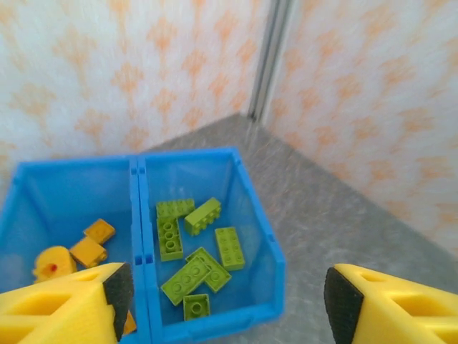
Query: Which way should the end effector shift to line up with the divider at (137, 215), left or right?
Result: Confirmed: left.
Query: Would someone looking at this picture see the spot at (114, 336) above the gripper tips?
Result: No.
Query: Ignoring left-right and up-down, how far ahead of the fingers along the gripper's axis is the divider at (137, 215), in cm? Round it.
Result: 21 cm or so.
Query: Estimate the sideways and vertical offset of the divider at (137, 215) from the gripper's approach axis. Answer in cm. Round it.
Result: It's 11 cm left and 12 cm down.
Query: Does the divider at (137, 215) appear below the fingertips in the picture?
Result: No.
